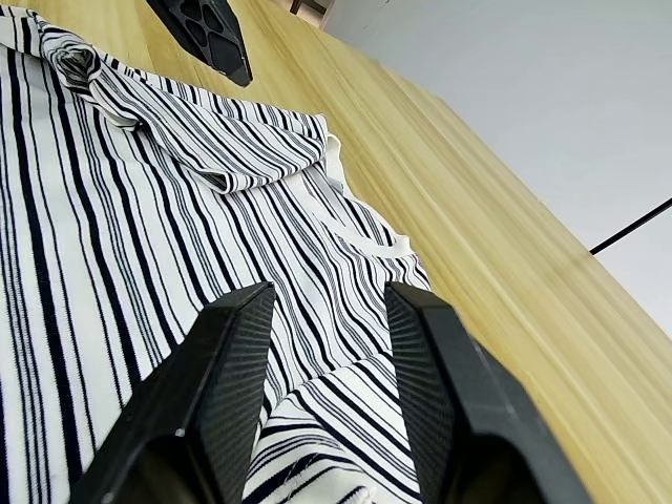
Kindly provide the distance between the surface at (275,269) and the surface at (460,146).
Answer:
approximately 61.5 cm
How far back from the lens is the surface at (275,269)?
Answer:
approximately 19.8 cm
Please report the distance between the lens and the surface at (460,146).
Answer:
approximately 66.9 cm
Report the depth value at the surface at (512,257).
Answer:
approximately 43.9 cm
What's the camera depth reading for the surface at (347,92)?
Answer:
approximately 50.8 cm
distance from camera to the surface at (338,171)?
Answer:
approximately 31.9 cm
